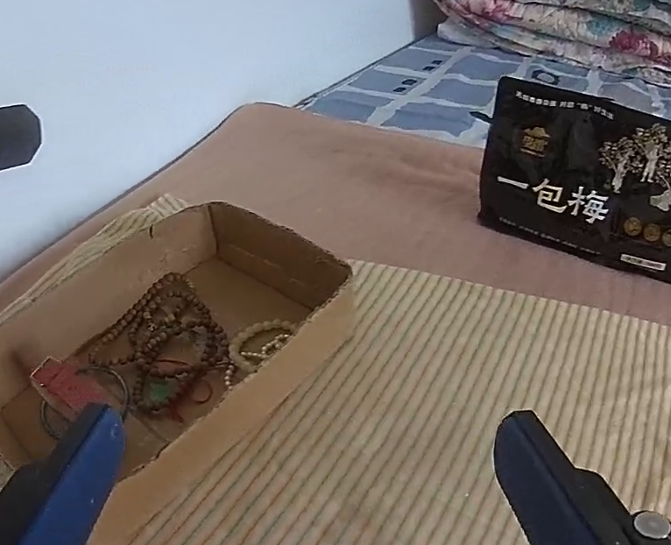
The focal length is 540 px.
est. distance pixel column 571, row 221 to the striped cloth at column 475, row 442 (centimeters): 25
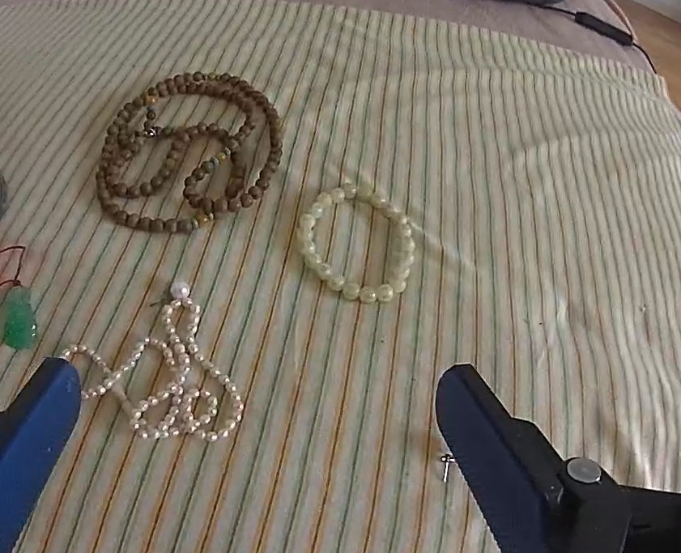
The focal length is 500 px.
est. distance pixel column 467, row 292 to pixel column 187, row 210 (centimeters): 14
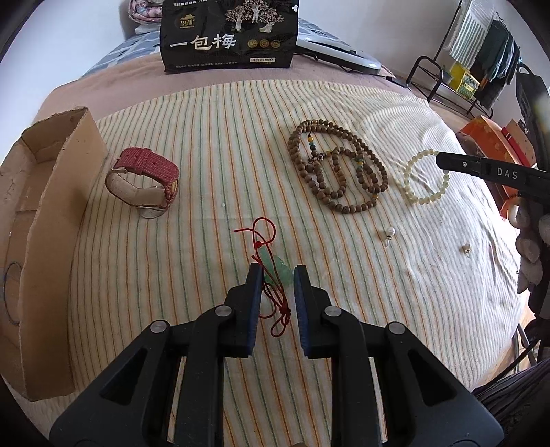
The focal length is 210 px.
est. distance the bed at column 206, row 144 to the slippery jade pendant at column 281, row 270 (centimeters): 14
